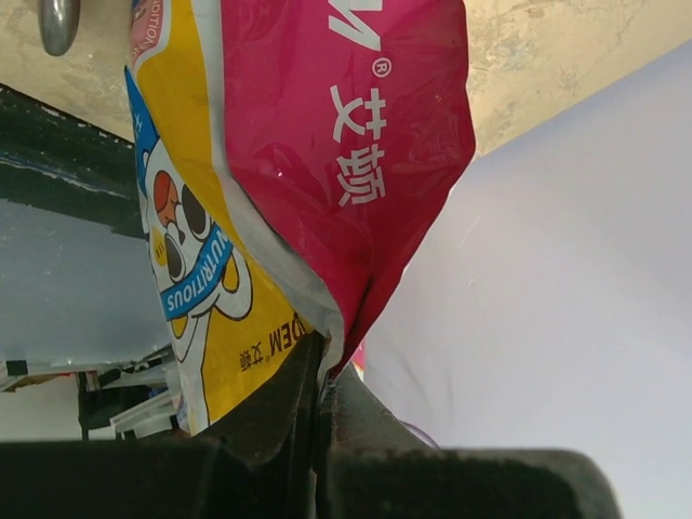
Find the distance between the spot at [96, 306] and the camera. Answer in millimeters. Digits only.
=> 687
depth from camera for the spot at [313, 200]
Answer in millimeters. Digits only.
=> 146
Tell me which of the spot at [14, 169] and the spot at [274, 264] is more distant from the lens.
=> spot at [14, 169]
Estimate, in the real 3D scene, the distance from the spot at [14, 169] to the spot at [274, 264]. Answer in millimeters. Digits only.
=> 356
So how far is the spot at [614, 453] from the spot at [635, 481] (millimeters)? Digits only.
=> 41
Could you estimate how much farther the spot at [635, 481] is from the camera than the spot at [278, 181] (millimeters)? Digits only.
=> 478
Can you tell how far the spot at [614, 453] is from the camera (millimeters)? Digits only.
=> 638
